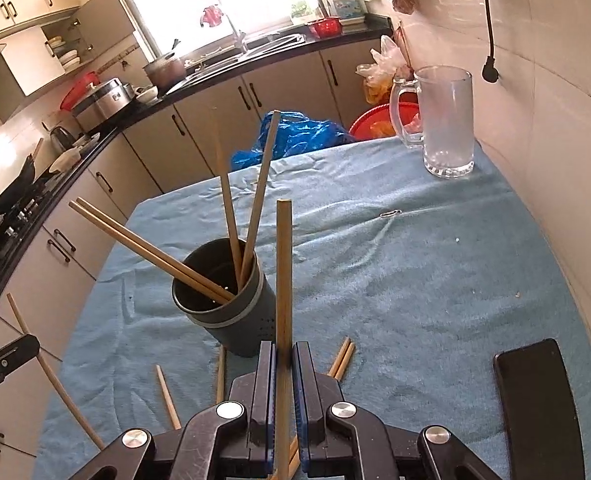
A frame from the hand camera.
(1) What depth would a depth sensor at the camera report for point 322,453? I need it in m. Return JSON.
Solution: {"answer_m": 0.062}
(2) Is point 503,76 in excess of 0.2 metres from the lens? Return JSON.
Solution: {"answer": true}
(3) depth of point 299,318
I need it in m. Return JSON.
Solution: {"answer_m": 0.317}
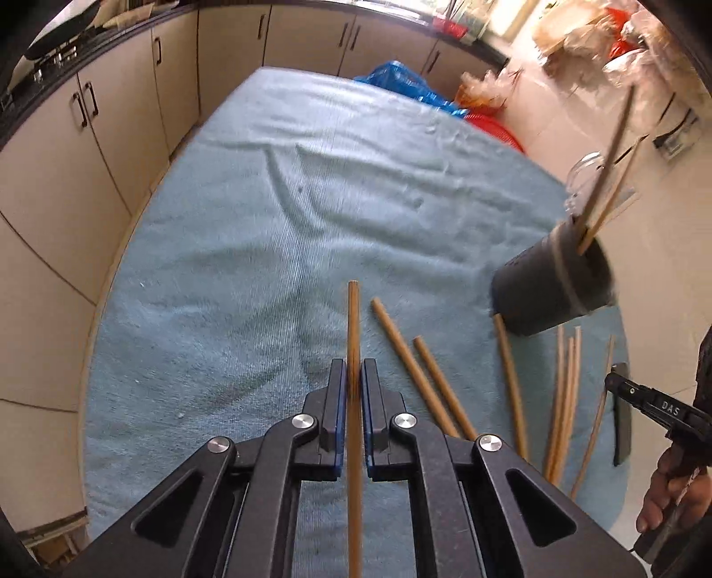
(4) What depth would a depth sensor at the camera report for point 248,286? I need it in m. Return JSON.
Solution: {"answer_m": 0.174}
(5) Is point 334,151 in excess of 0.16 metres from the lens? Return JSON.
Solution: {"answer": true}
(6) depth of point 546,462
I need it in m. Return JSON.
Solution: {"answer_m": 0.179}
